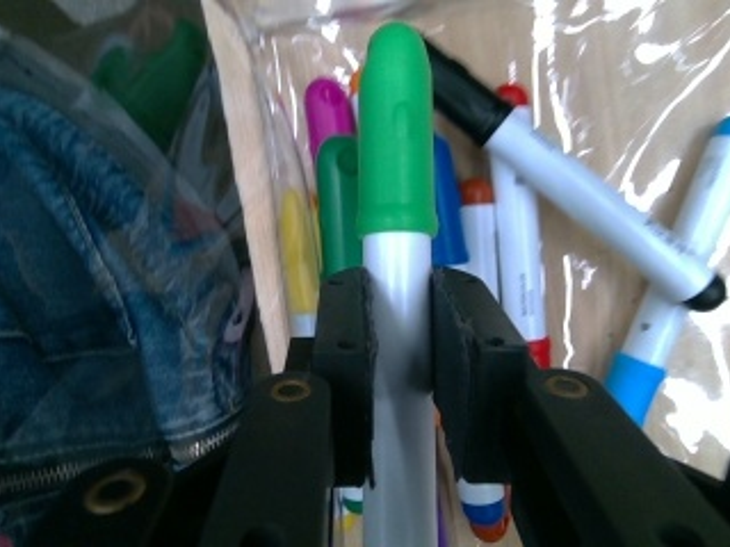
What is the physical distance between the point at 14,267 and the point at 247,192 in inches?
3.93

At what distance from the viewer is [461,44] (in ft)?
0.60

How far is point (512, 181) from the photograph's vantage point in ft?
0.56

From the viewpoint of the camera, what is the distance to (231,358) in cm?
23.5

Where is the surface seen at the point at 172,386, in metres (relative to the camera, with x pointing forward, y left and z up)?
(0.225, 0.088, -0.052)

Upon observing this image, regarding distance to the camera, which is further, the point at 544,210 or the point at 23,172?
the point at 23,172

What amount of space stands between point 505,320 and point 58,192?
22.9cm

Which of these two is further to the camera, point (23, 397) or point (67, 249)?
point (67, 249)

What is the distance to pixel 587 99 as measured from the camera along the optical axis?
18.0 cm

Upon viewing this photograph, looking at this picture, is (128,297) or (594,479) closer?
(594,479)

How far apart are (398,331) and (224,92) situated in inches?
5.30

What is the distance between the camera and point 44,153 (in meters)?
0.24

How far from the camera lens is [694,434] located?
0.19 m

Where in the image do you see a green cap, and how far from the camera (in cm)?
[398, 126], 11.3 cm

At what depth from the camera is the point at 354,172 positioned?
0.17 metres

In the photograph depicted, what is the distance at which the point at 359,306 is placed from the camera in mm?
90

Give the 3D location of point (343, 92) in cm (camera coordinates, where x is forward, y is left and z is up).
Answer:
(18.0, 0.8, 6.6)

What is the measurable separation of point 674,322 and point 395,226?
118 millimetres
